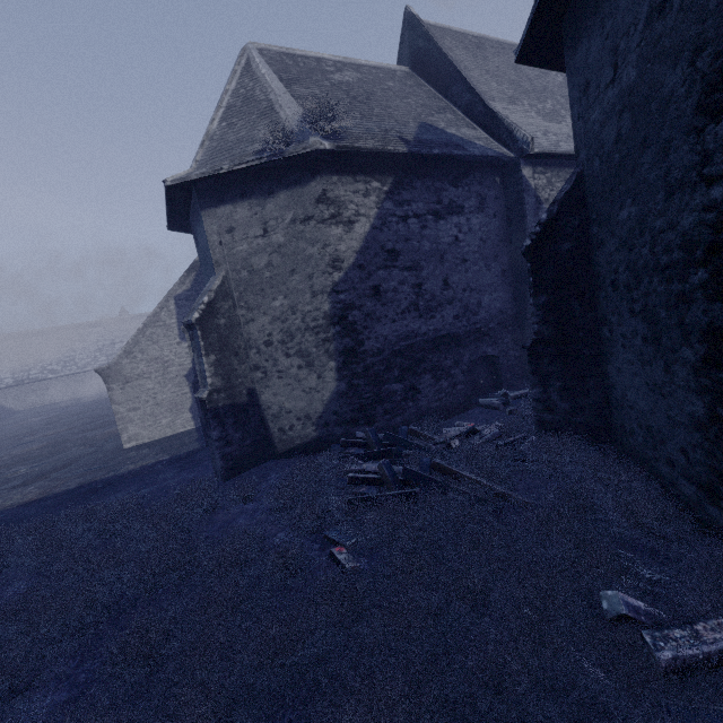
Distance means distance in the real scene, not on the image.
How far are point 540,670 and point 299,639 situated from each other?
7.35ft

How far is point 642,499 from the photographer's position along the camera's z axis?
4.62 metres

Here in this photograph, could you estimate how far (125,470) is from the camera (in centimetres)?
1145

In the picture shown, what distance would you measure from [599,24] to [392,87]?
829cm

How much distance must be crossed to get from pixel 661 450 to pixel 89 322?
59.2 m

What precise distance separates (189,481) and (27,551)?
10.6 feet

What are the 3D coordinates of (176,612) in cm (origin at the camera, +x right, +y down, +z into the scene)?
(-218, 296, 426)

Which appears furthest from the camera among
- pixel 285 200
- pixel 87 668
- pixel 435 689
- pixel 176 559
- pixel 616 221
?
pixel 285 200

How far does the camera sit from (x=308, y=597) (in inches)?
174

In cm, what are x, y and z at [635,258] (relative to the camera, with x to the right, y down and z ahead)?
(360, -136, 475)

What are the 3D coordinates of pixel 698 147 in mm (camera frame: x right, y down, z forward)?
(3152, -2001, 3379)

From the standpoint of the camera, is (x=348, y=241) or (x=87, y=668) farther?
(x=348, y=241)

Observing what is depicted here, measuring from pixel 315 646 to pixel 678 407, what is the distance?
4.89 m

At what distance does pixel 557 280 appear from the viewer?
256 inches

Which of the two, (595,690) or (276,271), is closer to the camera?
(595,690)

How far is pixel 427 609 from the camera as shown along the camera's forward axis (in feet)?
12.7

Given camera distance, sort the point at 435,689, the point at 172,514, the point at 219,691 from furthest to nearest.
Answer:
1. the point at 172,514
2. the point at 219,691
3. the point at 435,689

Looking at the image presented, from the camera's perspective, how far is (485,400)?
34.9ft

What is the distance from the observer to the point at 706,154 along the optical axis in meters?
3.30

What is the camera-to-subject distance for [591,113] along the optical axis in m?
5.30

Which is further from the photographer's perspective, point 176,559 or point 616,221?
point 176,559

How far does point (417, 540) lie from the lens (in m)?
4.96

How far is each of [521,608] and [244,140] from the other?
34.0 feet
